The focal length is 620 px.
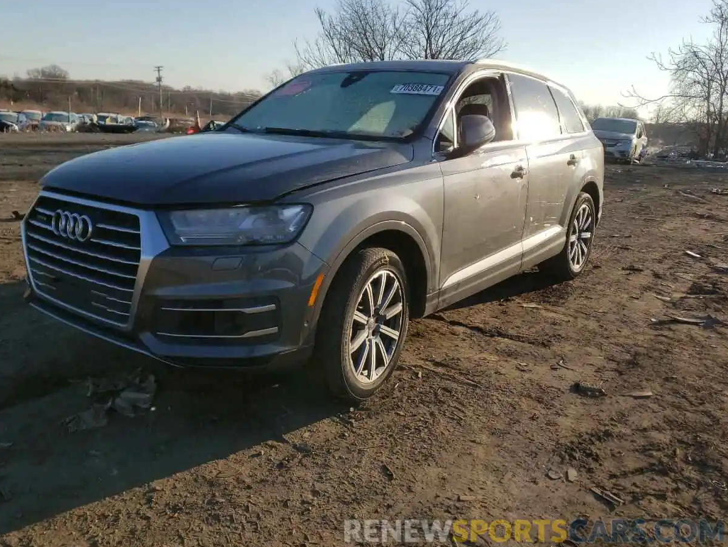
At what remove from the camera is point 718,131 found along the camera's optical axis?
33542 millimetres

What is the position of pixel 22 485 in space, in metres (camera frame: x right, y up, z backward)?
(-1.41, -0.87, -2.55)

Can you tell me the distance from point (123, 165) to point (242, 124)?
147 cm

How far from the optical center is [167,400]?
3.30 meters

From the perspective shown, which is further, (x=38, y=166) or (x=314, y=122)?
(x=38, y=166)

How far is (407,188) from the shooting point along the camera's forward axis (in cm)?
339

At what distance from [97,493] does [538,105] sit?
4251mm

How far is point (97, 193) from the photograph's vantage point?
9.42 feet

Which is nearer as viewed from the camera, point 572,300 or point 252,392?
point 252,392

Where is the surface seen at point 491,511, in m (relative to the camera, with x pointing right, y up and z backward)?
(0.51, -0.95, -2.50)

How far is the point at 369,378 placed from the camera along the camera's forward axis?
11.0 ft

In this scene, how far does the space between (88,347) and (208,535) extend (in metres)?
2.00

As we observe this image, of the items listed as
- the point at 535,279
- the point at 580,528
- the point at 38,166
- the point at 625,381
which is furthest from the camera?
the point at 38,166

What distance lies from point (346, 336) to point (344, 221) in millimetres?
561

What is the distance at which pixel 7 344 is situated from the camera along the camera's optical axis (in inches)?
153

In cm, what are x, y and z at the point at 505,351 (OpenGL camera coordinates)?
(95, -52, -416)

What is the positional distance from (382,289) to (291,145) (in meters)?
0.96

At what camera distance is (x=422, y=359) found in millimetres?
3982

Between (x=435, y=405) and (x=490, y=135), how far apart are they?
5.46 feet

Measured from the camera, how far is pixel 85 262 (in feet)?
9.63

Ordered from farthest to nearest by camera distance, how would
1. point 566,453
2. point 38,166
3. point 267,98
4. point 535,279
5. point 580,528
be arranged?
point 38,166, point 535,279, point 267,98, point 566,453, point 580,528

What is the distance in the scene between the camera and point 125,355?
3.79 m

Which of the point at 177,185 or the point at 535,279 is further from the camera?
the point at 535,279
